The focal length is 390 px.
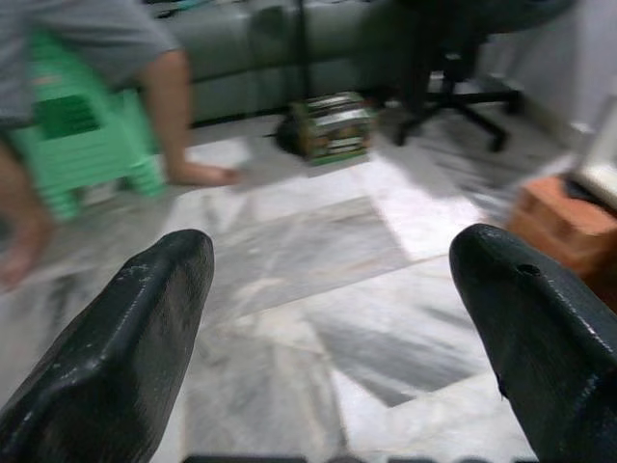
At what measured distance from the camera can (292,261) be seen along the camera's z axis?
3.354ft

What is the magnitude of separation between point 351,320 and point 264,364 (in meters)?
0.215

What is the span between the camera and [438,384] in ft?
2.575

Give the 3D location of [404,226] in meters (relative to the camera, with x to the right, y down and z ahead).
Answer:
(0.258, -0.011, 1.095)

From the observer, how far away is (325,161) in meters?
1.308

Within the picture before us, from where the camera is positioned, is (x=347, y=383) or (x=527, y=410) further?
(x=347, y=383)

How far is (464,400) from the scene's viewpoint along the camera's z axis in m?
0.759

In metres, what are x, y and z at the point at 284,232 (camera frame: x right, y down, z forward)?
(-0.076, 0.007, 1.099)

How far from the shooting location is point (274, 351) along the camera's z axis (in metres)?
0.853

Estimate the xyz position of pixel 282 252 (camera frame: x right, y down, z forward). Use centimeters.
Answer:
(-7.8, 5.9, 104.9)

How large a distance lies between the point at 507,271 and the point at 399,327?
0.841m

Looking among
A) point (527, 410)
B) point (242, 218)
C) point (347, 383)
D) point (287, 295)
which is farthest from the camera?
point (242, 218)

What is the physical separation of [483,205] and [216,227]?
2.552 feet

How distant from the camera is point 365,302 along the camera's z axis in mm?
925

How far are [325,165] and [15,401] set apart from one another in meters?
1.279

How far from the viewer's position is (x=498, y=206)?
1.136m

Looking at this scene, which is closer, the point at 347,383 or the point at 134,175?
the point at 347,383

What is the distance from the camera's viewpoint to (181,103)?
1.045m

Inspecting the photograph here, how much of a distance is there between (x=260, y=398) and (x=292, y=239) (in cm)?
43.2

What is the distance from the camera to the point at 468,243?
9.5cm

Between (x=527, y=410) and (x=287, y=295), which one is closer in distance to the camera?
(x=527, y=410)

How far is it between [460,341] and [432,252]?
0.256 meters

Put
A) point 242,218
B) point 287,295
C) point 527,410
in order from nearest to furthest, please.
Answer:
1. point 527,410
2. point 287,295
3. point 242,218
